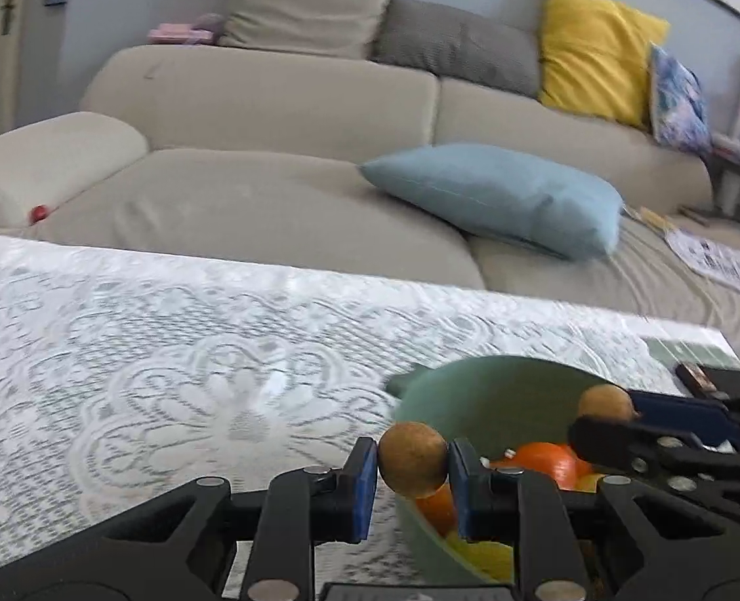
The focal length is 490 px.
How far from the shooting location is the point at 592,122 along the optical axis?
1.27 m

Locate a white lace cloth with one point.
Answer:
(120, 369)

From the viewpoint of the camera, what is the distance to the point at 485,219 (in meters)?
0.79

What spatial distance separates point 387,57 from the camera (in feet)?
4.05

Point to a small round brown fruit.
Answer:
[412, 459]

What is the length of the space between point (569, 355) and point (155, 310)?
433 mm

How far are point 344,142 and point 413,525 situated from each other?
3.730 feet

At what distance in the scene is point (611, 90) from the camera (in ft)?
4.07

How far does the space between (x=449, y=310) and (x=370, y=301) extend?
90mm

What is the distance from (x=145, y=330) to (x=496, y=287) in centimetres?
48.6

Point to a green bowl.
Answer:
(482, 385)

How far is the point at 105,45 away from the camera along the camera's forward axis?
4.078 ft

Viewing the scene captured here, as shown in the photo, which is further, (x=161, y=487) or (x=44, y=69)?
(x=44, y=69)

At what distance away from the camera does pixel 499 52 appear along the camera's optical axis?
4.033 feet

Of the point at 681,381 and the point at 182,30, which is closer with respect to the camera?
the point at 681,381

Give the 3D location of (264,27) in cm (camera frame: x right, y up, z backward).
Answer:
(-30.5, 75.0, -117.7)

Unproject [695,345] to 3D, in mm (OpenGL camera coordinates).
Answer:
(459, -58, -581)

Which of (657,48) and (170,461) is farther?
(657,48)

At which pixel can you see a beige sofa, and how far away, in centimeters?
(284, 185), 83.4 centimeters

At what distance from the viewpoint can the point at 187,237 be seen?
63.4cm

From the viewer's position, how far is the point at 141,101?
3.746ft
